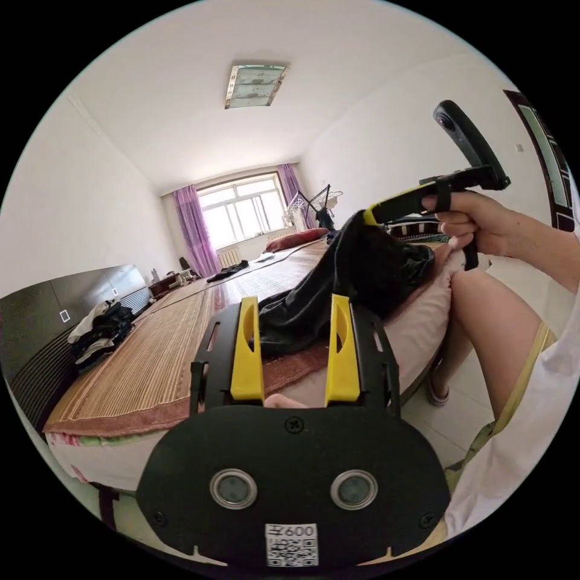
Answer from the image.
Let me know how far beyond the point at 356,206 the point at 273,223 sits along the viewing direction.
1.93 m
How far do you reckon the point at 356,206 is from the point at 191,233?
4.83 m
Distance between the point at 157,225 and the point at 278,211 please
3.95 m
Seen from the camera, which is farther off, the point at 234,239 or the point at 157,225?
the point at 234,239
Can you tell how much farther the camera is from the point at 281,217 than from the point at 191,233?
1.17 m
how far away is the point at 278,211 from the camera in this shot
5.65 m
Please determine how far apart the point at 273,223 and the point at 234,239 are.
1.49 m
